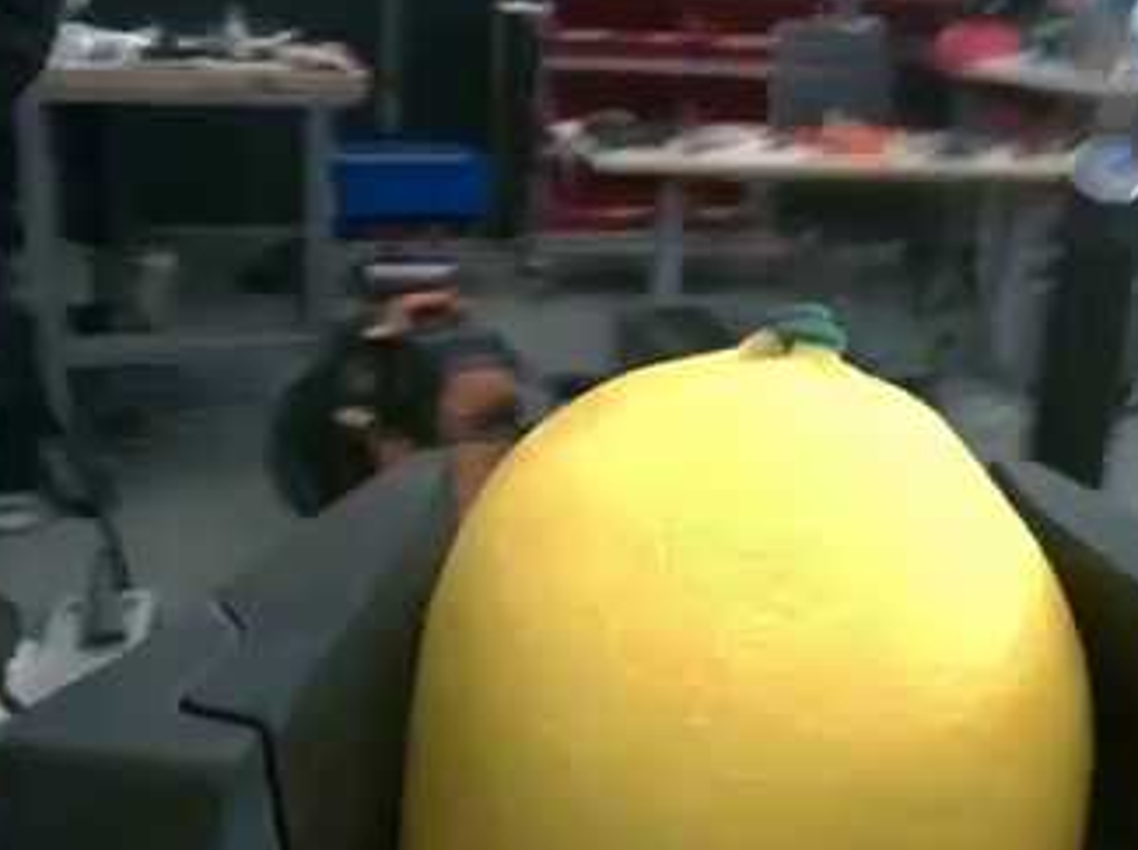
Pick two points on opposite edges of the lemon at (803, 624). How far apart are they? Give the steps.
Real size ≈ 4.7 cm
Endpoints: (428, 624), (1069, 624)
Apparent size = 1069 - 428 = 641 px
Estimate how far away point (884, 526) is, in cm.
8.1
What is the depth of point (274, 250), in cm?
308.7
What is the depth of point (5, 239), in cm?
237.2
